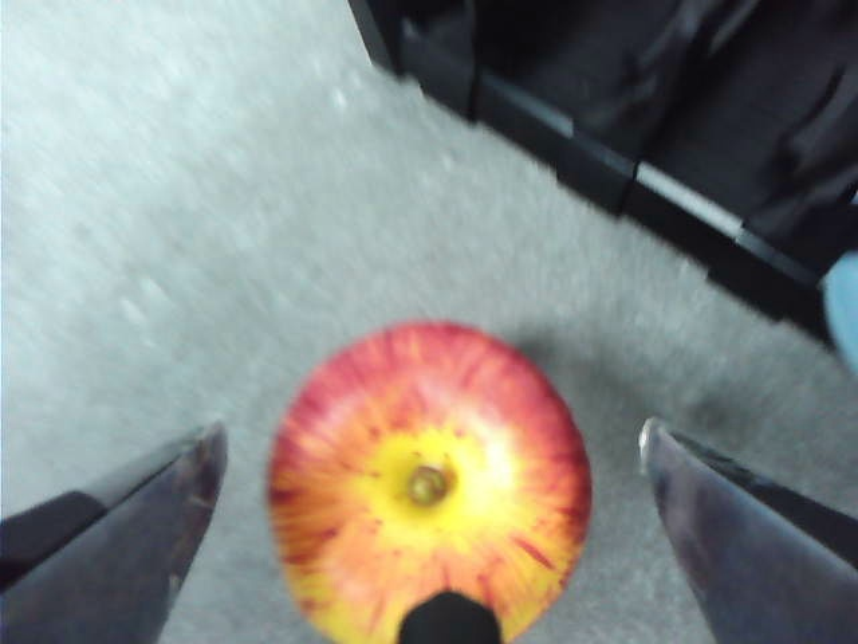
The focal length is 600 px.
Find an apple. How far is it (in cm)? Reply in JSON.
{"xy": [431, 468], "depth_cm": 11.3}
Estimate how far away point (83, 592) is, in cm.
8.5
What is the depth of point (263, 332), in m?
0.197
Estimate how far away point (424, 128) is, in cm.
21.3
